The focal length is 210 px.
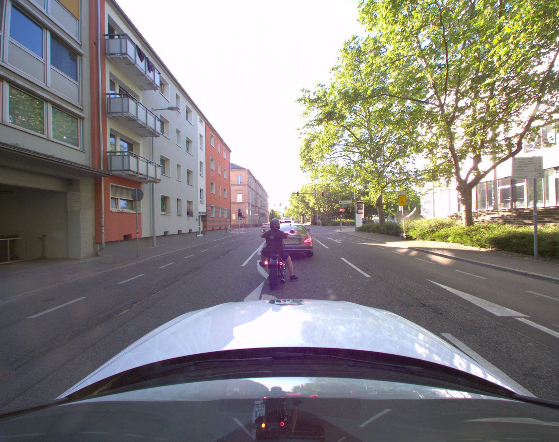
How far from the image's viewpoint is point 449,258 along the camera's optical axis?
8.45 metres

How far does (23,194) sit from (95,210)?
113 inches

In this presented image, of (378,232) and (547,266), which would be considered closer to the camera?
(547,266)

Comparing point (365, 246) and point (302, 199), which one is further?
point (302, 199)

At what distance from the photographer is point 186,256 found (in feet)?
32.6

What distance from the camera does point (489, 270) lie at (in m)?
6.38

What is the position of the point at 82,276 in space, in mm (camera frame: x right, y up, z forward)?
(-6360, -1774, 6604)

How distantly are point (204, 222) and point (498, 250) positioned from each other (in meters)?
22.1

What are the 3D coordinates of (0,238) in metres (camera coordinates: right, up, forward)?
(-11.36, -0.75, 8.39)

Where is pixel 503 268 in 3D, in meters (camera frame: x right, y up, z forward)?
(6.88, -1.50, 6.54)

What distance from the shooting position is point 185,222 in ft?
58.0

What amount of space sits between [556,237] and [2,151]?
57.4 ft

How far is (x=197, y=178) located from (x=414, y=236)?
18.8 meters

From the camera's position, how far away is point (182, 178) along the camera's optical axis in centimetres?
1731

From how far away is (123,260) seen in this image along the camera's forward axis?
29.6 feet

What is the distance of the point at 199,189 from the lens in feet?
68.0

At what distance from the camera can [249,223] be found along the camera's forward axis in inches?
1972

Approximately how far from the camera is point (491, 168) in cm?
1033

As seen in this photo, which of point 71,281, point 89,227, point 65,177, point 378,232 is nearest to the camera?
point 71,281

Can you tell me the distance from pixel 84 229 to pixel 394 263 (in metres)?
12.6

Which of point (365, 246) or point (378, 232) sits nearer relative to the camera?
point (365, 246)

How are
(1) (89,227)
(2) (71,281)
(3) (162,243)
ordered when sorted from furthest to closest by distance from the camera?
(3) (162,243), (1) (89,227), (2) (71,281)

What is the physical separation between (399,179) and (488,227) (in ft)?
36.7
